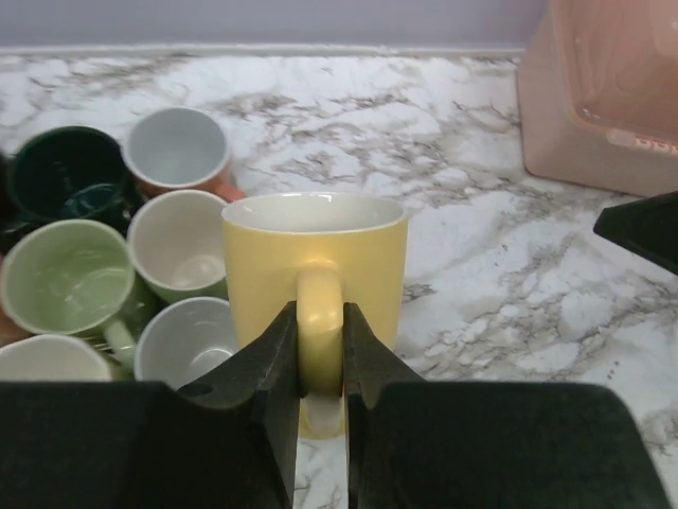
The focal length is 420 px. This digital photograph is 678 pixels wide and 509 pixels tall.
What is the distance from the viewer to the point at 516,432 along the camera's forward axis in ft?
0.103

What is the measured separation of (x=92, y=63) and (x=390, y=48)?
36.7 centimetres

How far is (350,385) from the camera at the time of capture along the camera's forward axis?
0.258 feet

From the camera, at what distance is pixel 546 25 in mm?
484

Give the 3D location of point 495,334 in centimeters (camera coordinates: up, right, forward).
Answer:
(-7.7, 15.8, 42.7)

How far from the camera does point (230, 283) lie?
17.3 centimetres

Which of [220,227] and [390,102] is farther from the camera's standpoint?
[390,102]

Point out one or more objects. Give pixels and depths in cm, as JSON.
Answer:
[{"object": "dark green mug", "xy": [53, 175], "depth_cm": 34.8}, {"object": "yellow mug", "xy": [315, 265], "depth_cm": 14.9}, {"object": "salmon mug", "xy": [175, 148], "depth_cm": 35.6}, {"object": "light green mug", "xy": [59, 281], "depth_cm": 33.6}]

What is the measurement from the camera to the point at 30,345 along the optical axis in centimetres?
25.2

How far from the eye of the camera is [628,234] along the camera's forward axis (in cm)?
17.9

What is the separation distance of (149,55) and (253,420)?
21.55 inches

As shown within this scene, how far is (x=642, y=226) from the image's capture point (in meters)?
0.175

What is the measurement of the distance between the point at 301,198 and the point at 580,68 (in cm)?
36.4

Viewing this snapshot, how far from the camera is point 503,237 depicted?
0.473 metres

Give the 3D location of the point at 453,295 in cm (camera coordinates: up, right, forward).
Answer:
(-3.7, 11.7, 43.6)

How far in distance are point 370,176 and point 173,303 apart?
261 millimetres

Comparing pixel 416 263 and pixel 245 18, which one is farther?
pixel 245 18

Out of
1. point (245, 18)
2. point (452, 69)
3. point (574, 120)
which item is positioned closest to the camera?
point (574, 120)
